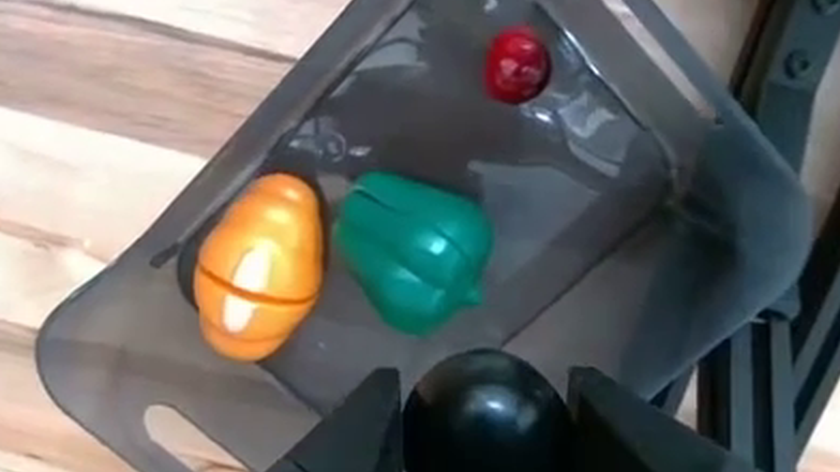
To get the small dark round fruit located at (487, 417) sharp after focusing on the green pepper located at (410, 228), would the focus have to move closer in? Yes
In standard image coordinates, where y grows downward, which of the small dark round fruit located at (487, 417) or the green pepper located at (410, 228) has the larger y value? The small dark round fruit
